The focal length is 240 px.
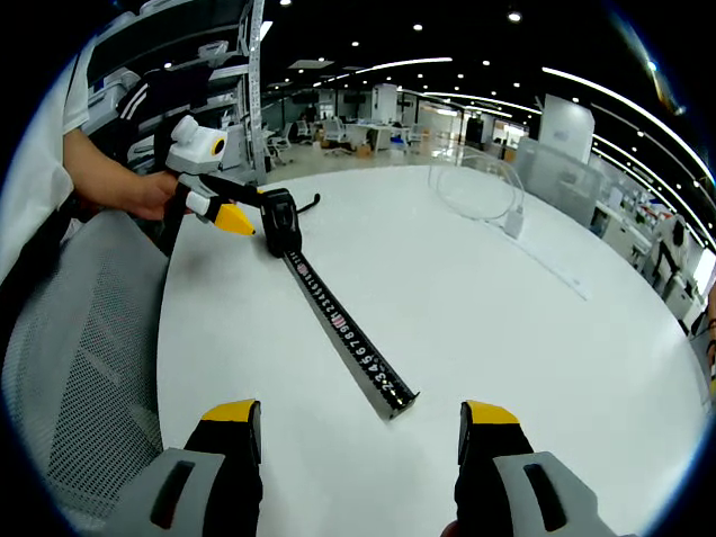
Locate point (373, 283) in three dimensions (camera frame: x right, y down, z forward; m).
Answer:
(0.018, 0.017, 0.281)

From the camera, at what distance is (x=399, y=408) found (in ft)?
0.490

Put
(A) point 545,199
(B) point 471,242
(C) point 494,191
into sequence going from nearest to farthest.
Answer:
1. (B) point 471,242
2. (C) point 494,191
3. (A) point 545,199

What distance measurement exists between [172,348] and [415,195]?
1.793 ft

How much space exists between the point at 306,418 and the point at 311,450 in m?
0.027

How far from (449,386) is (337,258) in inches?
8.39

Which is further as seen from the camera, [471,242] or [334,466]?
[471,242]

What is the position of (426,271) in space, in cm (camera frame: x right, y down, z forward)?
(8.8, 0.4, 30.0)

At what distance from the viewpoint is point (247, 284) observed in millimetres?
275

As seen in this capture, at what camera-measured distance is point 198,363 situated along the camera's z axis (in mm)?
181

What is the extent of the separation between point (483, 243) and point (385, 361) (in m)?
0.297

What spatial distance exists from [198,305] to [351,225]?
266mm

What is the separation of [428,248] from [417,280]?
84mm

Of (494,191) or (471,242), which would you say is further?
(494,191)

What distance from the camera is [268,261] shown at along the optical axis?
0.313 meters

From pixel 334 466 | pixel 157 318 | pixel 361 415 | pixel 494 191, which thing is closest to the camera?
pixel 334 466

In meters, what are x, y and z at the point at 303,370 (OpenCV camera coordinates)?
(-0.047, 0.087, 0.187)

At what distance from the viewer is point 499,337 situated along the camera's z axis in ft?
0.707

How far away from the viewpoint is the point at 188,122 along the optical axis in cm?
19.0

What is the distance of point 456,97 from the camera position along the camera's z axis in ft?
14.325

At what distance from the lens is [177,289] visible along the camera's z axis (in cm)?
26.4

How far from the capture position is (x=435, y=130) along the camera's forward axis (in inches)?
179.85

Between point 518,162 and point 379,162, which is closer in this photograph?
point 518,162
